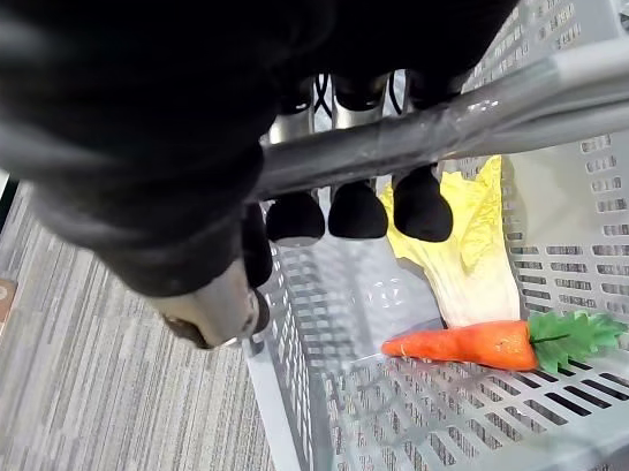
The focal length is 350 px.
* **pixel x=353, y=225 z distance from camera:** 121 millimeters
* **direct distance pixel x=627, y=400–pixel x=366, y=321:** 203 millimeters
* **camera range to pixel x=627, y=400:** 217 millimeters
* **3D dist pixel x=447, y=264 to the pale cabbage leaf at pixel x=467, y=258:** 18 millimeters
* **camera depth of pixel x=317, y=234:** 119 millimeters
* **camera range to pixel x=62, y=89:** 41 millimeters
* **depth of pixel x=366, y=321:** 371 millimeters
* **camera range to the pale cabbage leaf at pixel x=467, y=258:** 329 millimeters
